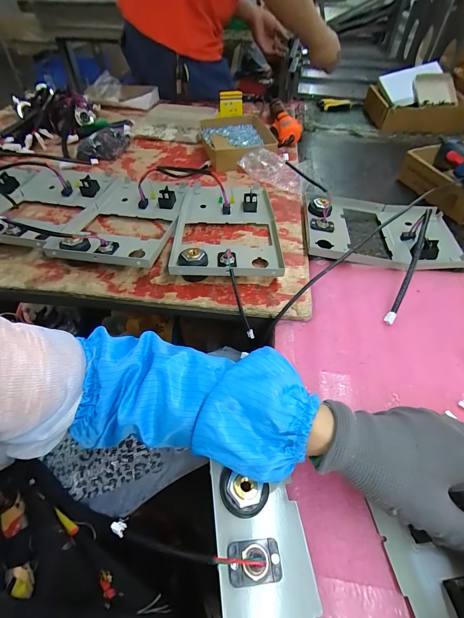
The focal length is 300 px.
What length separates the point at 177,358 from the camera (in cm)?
26.6

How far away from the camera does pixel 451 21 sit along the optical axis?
2.898 ft

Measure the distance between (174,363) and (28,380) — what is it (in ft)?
0.351

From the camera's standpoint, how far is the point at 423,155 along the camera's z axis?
1.989 ft

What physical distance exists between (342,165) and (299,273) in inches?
15.84

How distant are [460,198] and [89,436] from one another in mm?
627

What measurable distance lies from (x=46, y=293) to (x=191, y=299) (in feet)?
0.645

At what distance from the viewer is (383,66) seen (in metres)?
1.178

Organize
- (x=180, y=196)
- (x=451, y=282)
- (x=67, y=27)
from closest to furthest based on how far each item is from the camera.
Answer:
1. (x=451, y=282)
2. (x=180, y=196)
3. (x=67, y=27)

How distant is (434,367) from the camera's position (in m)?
0.331

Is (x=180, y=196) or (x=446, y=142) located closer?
(x=180, y=196)

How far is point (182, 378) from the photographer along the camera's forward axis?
25.6cm

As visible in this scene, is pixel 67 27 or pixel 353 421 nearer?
pixel 353 421

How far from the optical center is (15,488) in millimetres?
341

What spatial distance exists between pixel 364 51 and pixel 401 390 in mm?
2067

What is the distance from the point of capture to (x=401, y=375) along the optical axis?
32.4 cm

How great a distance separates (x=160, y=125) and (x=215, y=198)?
14.60 inches

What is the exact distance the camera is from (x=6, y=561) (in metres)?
0.299

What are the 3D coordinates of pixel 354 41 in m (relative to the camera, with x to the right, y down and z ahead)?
(0.656, -1.431, 1.583)

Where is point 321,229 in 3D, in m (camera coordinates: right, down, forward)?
(0.140, -0.124, 0.463)

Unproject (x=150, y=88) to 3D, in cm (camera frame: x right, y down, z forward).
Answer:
(-23.5, -63.8, 85.6)

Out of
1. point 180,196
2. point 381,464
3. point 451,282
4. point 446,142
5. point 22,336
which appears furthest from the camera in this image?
point 446,142

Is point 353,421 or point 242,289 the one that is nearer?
point 353,421
